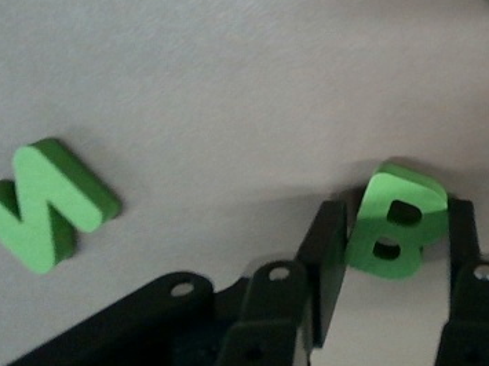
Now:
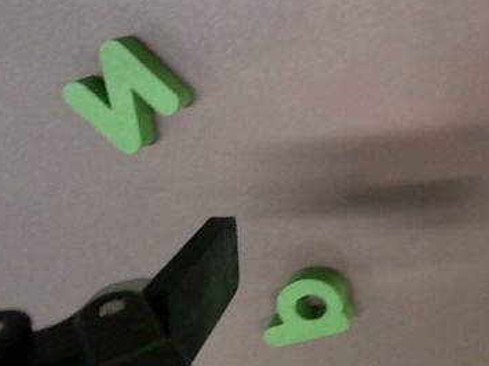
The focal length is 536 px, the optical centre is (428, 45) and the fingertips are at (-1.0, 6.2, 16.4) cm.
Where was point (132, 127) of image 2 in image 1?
[46, 243]
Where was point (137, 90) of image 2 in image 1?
[53, 202]
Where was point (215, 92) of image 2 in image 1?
[146, 204]
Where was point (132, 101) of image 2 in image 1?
[48, 214]
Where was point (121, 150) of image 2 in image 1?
[31, 269]
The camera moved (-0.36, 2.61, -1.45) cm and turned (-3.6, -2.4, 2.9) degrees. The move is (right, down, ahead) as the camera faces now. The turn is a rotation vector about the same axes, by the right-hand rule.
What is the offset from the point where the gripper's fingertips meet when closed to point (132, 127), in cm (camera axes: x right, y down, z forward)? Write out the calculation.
Same point in image 1: (46, 243)
Lens distortion: small
Without the rotation = (46, 243) rotated by (3.6, 2.4, -2.9) degrees = (96, 218)
Parallax in y = 218 - 127 = 91 px
Pixels from centre = 218 - 45 = 173 px
Depth = (focal length * move down - pixels from centre * move ahead) / parallax = (536 * 2.61 - 173 * (-1.45)) / 91 = (1398.96 - (-250.85)) / 91 = 1649.81 / 91 = 18.1 cm
Right of the camera = (x - centre x) * depth / focal length = (132 - 428) * 18.1 / 536 = -10.0 cm
Down from the camera = (y - centre y) * depth / focal length = (127 - 45) * 18.1 / 536 = 2.8 cm
Offset = (right, down, depth) - fingertips = (-10.0, 2.8, 18.1) - (-1.0, 6.2, 16.4) = (-9.0, -3.4, 1.7) cm
Is that point where the fingertips would close? no
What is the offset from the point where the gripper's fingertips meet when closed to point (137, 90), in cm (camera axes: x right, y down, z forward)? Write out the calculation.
Same point in image 1: (53, 202)
Lens distortion: small
Without the rotation = (53, 202) rotated by (3.6, 2.4, -2.9) degrees = (99, 180)
Parallax in y = 180 - 90 = 90 px
Pixels from centre = 180 - 45 = 135 px
Depth = (focal length * move down - pixels from centre * move ahead) / parallax = (536 * 2.61 - 135 * (-1.45)) / 90 = (1398.96 - (-195.75)) / 90 = 1594.71 / 90 = 17.7 cm
Right of the camera = (x - centre x) * depth / focal length = (137 - 428) * 17.7 / 536 = -9.6 cm
Down from the camera = (y - centre y) * depth / focal length = (90 - 45) * 17.7 / 536 = 1.5 cm
Offset = (right, down, depth) - fingertips = (-9.6, 1.5, 17.7) - (-1.0, 6.2, 16.4) = (-8.6, -4.7, 1.3) cm
Is that point where the fingertips would close? no
